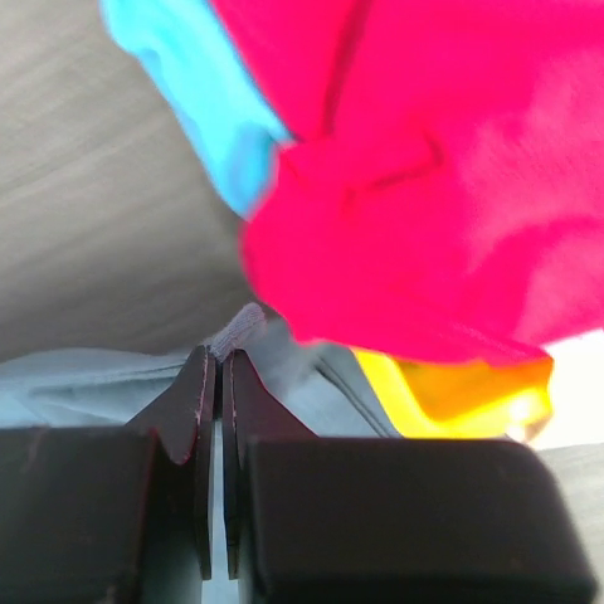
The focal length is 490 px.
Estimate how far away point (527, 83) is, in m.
0.12
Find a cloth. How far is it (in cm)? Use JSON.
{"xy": [442, 220], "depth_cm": 14.3}
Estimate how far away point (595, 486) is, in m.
0.24
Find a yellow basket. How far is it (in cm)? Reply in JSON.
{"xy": [472, 399], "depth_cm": 18.4}
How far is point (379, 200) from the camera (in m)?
0.15
